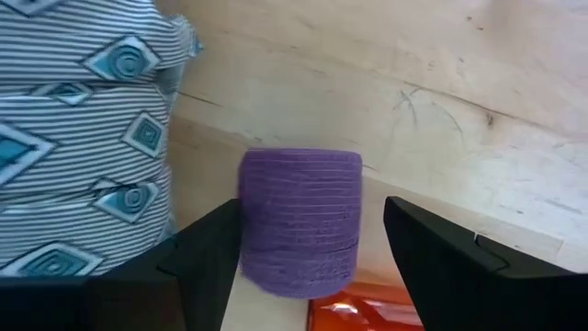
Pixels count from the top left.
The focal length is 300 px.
Say whether the point at [141, 143] sits closer to the lens than the point at [313, 116] does.
(A) No (B) Yes
(B)
From where the camera sits, does the grey cloth at [78, 138] lie nearer than the point at [543, 119]?
(A) Yes (B) No
(A)
distance from camera to the point at [548, 217]?
(A) 14.1 centimetres (B) 7.1 centimetres
(A)
Compute the norm of the vector from the purple roll at [300, 221] to the grey cloth at [78, 138].
(A) 3.3 centimetres (B) 7.4 centimetres (C) 5.0 centimetres (D) 11.1 centimetres
(B)
How do the point at [243, 177] and the point at [492, 167] compare, which is closer to the camera?
(A) the point at [492, 167] (B) the point at [243, 177]
(B)
